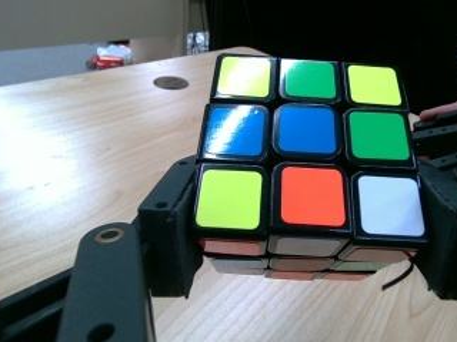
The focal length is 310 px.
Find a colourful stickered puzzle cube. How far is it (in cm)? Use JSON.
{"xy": [307, 210], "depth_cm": 7.9}
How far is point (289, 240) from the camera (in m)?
0.080
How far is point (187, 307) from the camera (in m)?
0.183
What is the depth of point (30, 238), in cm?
20.3
